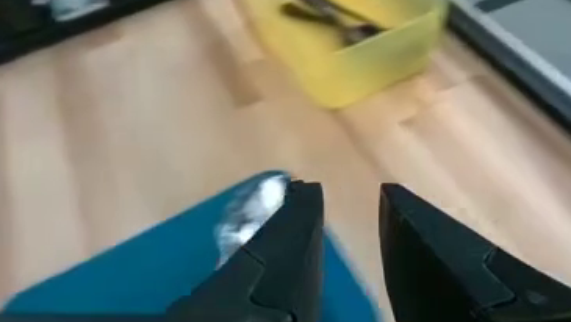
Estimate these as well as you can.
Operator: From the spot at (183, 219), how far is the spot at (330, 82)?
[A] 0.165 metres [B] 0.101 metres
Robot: A
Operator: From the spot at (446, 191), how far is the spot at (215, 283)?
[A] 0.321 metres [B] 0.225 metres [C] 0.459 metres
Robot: A
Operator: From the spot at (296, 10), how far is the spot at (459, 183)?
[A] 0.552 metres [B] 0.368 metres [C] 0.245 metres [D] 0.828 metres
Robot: C
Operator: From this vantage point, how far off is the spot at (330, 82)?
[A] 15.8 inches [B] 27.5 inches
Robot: A
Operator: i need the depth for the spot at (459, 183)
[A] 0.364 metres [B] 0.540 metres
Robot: A
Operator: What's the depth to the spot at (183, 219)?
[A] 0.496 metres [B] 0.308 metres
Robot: B
